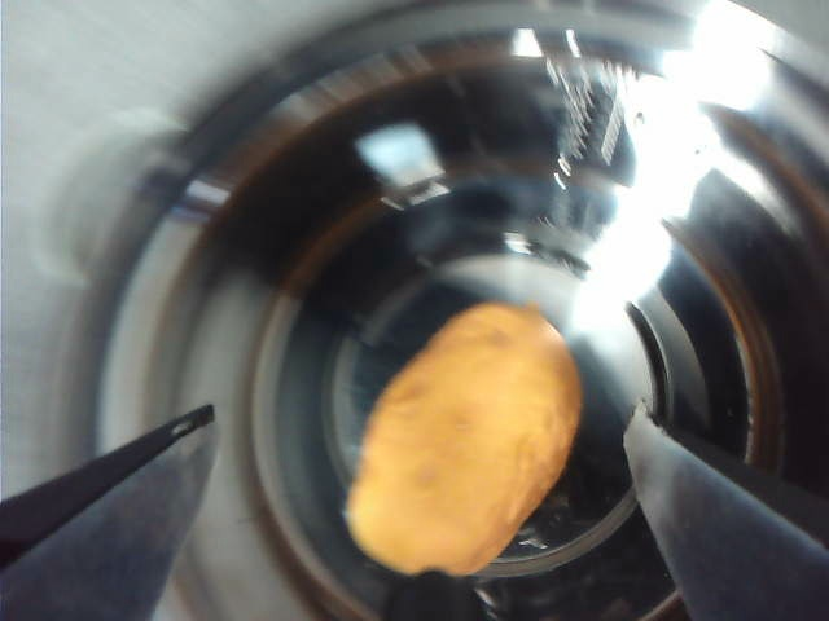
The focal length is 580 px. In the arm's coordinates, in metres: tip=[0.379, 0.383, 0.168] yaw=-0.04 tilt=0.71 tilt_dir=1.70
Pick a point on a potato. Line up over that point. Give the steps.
Potato: at (470, 432)
Going straight down, the gripper lands at: (442, 439)
Error right in the picture: about 0.008 m
Error up in the picture: about 0.002 m
Picture right, in the arm's axes = (cos(yaw), sin(yaw)) = (cos(-0.04), sin(-0.04)) = (0.999, -0.040)
Picture up, in the arm's axes = (-sin(yaw), cos(yaw)) = (0.040, 0.999)
Move = error right * picture right + error up * picture up = 0.008 * (0.999, -0.040) + 0.002 * (0.040, 0.999) = (0.008, 0.002) m
New position = tip + move = (0.379, 0.383) + (0.008, 0.002) = (0.387, 0.385) m
Distance to move = sqrt(0.008^2 + 0.002^2) = 0.008 m
Lined up already (within 0.02 m)? 0.008 < 0.02, so yes
